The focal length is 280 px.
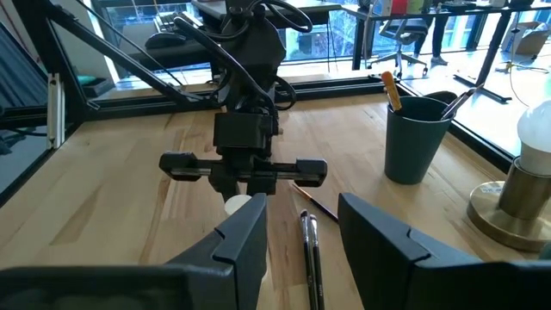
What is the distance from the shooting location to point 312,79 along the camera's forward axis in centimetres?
73.2

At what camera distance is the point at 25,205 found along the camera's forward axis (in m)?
0.387

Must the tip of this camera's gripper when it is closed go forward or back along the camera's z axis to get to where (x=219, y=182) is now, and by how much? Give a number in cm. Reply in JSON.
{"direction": "forward", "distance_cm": 18.8}

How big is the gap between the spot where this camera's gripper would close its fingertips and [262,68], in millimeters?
198

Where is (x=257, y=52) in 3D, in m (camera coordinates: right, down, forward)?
(-0.023, -0.101, 0.272)

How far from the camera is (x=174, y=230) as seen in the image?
342mm

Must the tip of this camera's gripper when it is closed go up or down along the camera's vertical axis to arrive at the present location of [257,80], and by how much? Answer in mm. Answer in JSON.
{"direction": "up", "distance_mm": 95}

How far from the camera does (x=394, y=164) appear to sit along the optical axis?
0.392m

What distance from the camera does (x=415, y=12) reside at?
204.7 cm

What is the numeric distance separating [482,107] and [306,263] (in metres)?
2.926

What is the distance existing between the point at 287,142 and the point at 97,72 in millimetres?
3536

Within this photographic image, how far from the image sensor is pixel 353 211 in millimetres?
87

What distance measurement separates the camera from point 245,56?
0.890 ft

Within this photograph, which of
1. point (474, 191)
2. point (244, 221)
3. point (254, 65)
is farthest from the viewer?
point (474, 191)

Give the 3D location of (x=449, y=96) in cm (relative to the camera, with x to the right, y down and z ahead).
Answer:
(34.5, -12.1, 56.7)

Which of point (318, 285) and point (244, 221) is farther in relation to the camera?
point (318, 285)

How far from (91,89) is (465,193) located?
135.70 inches

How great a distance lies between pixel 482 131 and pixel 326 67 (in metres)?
3.064

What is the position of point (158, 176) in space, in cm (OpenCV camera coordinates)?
(-19.2, 3.3, 43.5)

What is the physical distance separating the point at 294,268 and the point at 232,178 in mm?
115

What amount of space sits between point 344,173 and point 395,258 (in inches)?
14.58

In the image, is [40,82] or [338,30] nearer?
[40,82]

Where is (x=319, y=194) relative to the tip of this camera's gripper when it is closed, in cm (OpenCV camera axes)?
(4.3, 3.6, 28.0)

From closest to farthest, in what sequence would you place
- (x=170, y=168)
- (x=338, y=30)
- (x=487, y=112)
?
1. (x=170, y=168)
2. (x=487, y=112)
3. (x=338, y=30)

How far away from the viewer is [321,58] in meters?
3.498

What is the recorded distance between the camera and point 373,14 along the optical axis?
2.100 meters

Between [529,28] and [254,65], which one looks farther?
[529,28]
